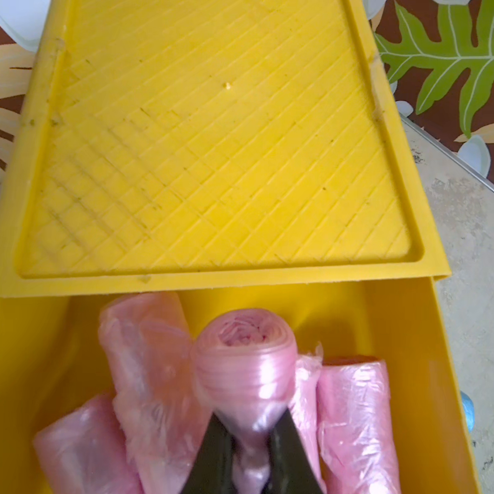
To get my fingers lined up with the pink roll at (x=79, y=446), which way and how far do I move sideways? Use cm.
I'd say 7.2 cm to the left.

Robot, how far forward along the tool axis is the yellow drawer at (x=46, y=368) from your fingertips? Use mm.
32 mm from the fingertips.

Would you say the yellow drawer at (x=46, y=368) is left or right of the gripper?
Easy: left.

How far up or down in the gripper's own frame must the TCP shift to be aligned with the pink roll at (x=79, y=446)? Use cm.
The TCP, moving up or down in the gripper frame to center on the pink roll at (x=79, y=446), needs to go 3.4 cm down.

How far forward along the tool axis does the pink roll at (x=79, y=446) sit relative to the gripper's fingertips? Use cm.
0.6 cm or so.

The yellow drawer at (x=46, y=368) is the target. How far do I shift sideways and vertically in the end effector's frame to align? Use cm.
You'd move 9.8 cm to the left and 2.1 cm down.

